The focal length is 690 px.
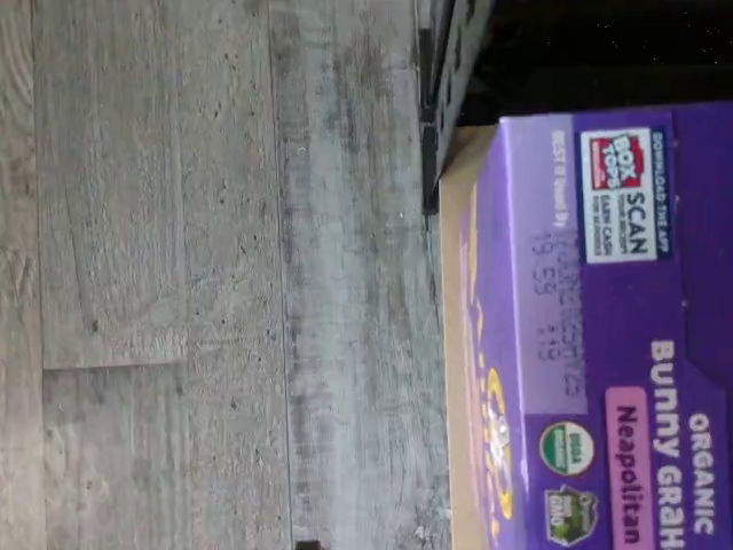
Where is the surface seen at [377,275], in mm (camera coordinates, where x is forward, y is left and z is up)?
(405, 0, 7)

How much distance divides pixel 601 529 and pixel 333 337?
28.4cm

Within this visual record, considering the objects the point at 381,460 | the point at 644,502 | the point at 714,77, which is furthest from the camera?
the point at 381,460

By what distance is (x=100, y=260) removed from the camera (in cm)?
40.7

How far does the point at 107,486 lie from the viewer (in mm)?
401

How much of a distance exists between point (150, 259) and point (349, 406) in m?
0.145

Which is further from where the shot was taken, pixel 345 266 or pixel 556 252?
pixel 345 266

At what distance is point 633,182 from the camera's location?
0.423ft

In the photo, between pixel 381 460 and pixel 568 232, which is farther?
pixel 381 460

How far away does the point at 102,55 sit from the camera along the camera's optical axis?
412 mm

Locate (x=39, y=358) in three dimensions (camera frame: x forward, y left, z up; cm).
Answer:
(40.6, 19.7, -4.1)

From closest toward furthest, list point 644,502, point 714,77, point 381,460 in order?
1. point 644,502
2. point 714,77
3. point 381,460

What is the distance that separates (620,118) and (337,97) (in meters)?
0.298

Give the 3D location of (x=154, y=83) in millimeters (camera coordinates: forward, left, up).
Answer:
(410, 131, 121)

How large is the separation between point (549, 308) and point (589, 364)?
0.041ft

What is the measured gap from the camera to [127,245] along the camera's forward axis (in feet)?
1.335

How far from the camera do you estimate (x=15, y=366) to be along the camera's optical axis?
406mm

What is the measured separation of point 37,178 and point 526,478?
1.228 feet

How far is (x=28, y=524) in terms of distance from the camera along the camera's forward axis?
40.2 centimetres

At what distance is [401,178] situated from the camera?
407 mm

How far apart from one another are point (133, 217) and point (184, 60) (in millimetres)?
98

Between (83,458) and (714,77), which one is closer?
(714,77)

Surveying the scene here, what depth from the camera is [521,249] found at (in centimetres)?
13.1
